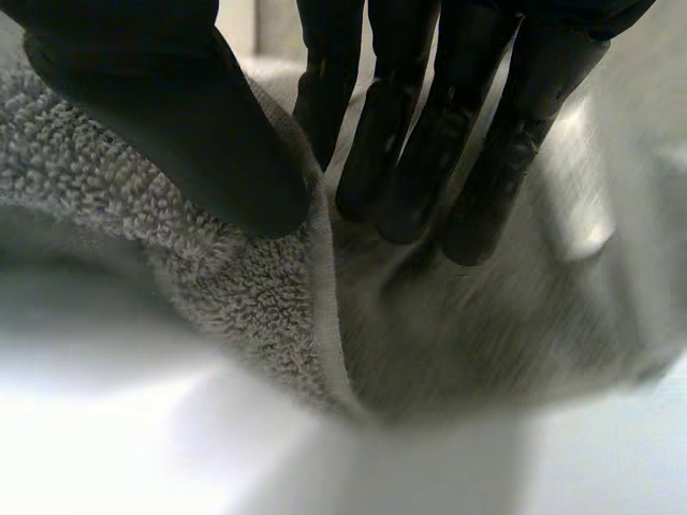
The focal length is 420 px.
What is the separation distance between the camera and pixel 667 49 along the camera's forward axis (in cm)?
52.5

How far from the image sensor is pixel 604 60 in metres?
0.564

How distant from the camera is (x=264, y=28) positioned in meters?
0.885

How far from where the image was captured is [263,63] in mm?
800

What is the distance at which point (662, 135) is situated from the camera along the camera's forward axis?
0.556 meters

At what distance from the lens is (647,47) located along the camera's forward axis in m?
0.534
